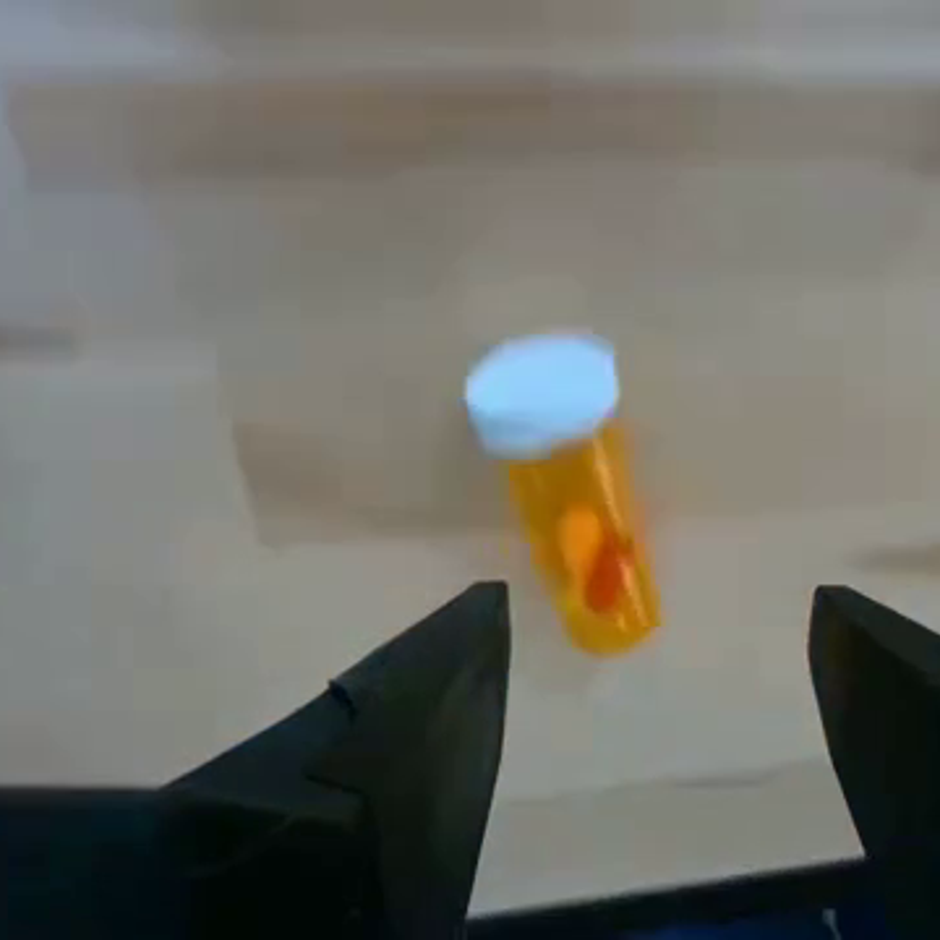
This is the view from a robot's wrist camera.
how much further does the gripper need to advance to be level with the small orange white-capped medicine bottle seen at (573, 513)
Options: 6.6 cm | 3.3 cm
6.6 cm
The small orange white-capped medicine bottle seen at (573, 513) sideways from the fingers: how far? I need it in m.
left by 0.015 m
